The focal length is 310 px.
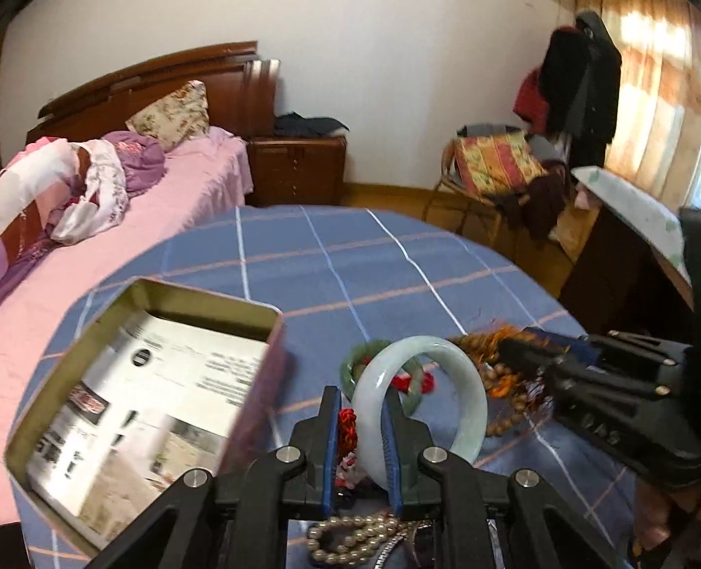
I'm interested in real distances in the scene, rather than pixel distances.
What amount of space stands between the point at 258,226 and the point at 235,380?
0.221 m

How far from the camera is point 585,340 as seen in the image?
0.142 meters

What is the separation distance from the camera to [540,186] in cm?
107.2

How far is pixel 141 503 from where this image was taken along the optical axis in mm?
114

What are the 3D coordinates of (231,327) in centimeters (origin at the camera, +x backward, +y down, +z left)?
(-22.7, 3.3, 9.4)

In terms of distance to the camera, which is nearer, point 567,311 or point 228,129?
point 567,311

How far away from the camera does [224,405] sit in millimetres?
186

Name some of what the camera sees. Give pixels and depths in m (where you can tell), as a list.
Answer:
- red tassel (347, 431): 0.104 m
- blue checked cloth (355, 268): 0.324 m
- pale white-green jade bangle (424, 407)
- pink bed (191, 199): 0.845 m

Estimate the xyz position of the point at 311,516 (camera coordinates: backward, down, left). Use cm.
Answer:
(-5.7, 5.5, 1.0)

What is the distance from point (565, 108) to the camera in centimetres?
120.2

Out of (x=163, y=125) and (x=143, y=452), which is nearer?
(x=143, y=452)

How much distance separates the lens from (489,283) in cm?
32.8

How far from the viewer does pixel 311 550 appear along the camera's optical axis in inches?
4.27

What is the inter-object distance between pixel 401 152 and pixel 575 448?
82.53 inches

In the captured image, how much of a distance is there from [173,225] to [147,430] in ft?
2.275

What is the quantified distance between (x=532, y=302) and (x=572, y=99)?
5.560 feet

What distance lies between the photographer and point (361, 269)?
1.062ft

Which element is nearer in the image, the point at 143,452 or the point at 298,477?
the point at 298,477
